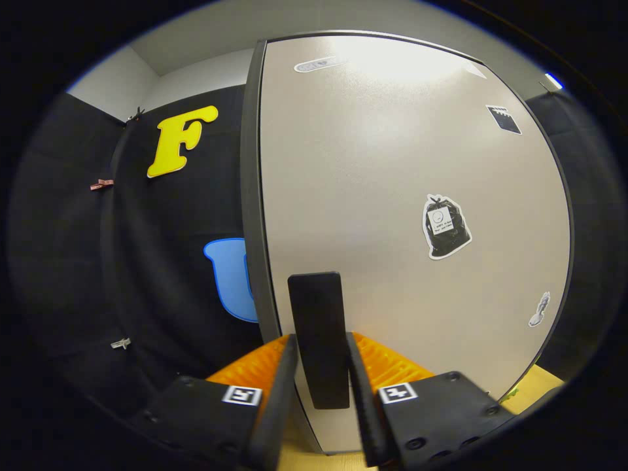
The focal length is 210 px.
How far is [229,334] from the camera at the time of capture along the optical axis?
21.82 inches

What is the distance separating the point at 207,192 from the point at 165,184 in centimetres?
18.4

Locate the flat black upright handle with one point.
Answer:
[318,333]

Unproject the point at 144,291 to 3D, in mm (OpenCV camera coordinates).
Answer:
(-563, 203, 522)

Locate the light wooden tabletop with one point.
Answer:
(540,379)

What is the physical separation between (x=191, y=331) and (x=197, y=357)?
4.50 inches

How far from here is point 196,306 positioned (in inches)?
21.78

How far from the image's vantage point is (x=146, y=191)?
575 millimetres

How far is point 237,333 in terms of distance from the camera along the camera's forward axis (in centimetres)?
55.8

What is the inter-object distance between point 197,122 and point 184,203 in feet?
1.177

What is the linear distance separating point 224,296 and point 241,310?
6.6 cm

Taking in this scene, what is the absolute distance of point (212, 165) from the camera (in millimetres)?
603

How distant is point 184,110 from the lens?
0.595 m

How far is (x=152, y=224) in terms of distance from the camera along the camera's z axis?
56.9cm

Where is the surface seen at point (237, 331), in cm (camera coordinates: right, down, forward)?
(-23.4, 33.2, 55.9)

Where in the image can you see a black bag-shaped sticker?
[446, 227]

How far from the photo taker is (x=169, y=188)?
0.586 metres
